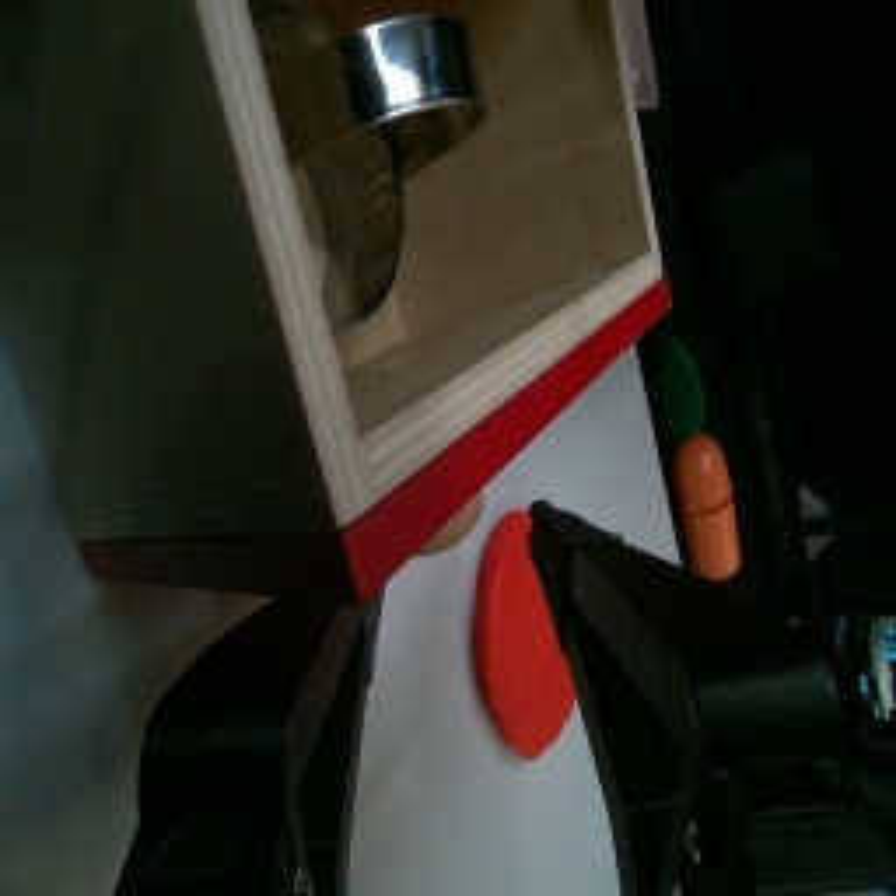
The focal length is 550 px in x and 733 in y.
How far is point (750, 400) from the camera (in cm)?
50.0
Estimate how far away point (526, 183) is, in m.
0.125
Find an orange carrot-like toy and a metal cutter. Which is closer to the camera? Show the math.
Orange carrot-like toy: pixel (708, 495), depth ≈ 33.2 cm
Metal cutter: pixel (418, 68), depth ≈ 9.6 cm
Comparison: 9.6 < 33.2
Answer: metal cutter
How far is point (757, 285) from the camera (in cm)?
42.8
